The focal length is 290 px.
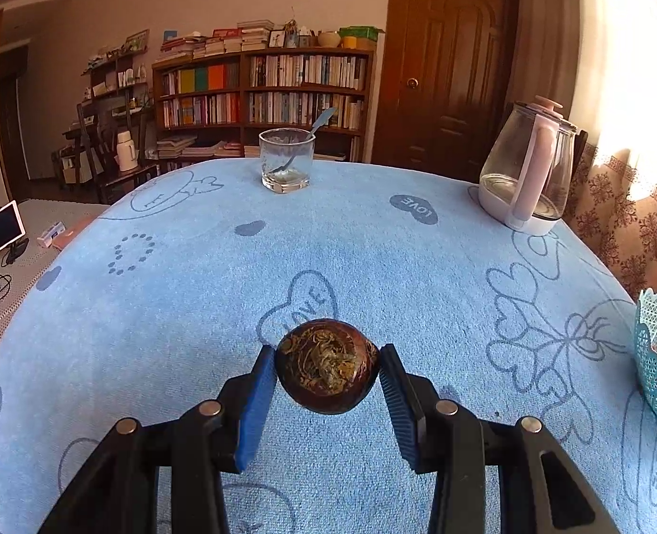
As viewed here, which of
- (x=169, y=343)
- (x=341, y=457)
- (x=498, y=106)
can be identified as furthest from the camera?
(x=498, y=106)

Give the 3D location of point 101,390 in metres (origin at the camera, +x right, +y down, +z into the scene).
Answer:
(-0.153, 0.081, 0.139)

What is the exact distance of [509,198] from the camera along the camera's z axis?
0.36 metres

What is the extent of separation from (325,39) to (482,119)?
1.12 metres

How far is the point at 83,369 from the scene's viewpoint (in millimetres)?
146

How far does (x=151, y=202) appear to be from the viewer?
33.0 centimetres

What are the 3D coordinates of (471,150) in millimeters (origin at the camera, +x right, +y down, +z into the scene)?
(973, -800, 1711)

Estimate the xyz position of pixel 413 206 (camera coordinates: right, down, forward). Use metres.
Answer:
(0.115, -0.083, 0.379)

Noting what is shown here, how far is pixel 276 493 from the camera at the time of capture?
116 millimetres

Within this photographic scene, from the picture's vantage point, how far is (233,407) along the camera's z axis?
0.254 feet

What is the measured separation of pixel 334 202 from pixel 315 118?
1.60 meters

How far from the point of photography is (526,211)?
311 mm

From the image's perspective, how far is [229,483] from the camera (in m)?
0.12

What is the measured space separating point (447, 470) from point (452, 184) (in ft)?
1.62

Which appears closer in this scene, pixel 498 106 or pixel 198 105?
pixel 498 106

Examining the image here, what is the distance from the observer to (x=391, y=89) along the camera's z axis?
1.62 m

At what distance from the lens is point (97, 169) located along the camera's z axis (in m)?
1.62

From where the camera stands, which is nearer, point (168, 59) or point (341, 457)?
point (341, 457)

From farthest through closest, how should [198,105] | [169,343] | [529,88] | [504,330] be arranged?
[198,105] → [529,88] → [504,330] → [169,343]

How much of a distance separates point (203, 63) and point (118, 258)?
207.9 centimetres

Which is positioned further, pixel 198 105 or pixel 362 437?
pixel 198 105

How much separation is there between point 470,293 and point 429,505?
0.619ft

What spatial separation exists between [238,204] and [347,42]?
1595mm
